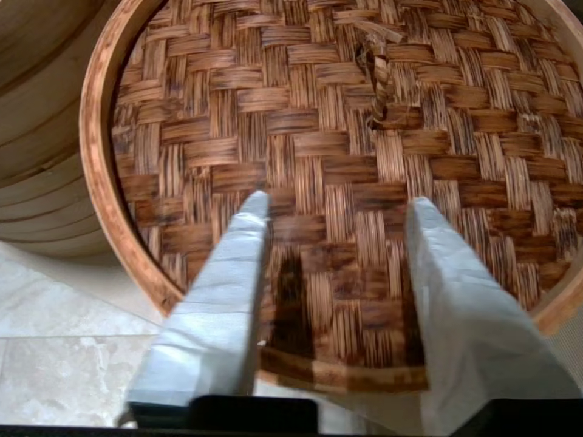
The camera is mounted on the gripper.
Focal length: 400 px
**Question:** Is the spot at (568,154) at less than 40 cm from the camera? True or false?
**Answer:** true

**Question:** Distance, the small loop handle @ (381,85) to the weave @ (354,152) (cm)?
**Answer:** 3.7

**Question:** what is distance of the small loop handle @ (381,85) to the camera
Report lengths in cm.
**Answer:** 19.1

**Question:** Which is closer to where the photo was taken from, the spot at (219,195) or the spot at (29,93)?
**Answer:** spot at (219,195)

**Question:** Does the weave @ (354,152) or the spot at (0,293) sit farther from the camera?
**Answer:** spot at (0,293)

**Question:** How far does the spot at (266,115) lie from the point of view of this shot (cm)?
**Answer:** 19.0

